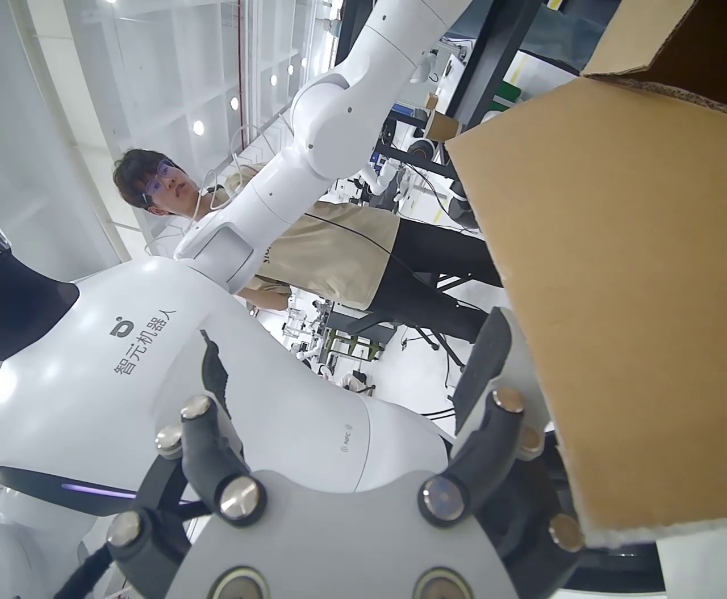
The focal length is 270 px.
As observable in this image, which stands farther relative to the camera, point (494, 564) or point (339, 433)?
point (339, 433)

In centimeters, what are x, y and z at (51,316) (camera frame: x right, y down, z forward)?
(-31.5, 1.2, 26.5)

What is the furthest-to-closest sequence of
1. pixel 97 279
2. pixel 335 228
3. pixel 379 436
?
pixel 335 228 → pixel 379 436 → pixel 97 279

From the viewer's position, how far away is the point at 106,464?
234 mm

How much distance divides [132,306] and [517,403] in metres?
0.35

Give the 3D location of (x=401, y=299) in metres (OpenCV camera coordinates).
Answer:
(0.148, -0.006, 0.897)

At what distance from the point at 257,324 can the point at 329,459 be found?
209 mm

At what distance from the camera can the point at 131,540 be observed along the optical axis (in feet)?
0.19

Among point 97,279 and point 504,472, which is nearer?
point 504,472

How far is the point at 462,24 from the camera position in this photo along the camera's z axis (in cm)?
72.6

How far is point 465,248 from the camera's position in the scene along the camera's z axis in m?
0.93

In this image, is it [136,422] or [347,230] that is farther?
[347,230]

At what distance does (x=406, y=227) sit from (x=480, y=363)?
2.850 ft

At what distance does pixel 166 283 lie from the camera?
0.32m

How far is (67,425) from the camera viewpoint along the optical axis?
0.724 feet

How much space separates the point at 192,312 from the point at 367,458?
308mm

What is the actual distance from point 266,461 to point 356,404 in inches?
6.18

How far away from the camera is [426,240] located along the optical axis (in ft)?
2.98

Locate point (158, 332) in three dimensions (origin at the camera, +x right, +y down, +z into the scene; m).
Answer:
(-0.200, 0.030, 0.274)

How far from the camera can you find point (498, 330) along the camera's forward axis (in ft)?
0.30

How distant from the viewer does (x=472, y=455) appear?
0.07 m

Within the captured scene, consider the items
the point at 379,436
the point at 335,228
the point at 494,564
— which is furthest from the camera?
the point at 335,228
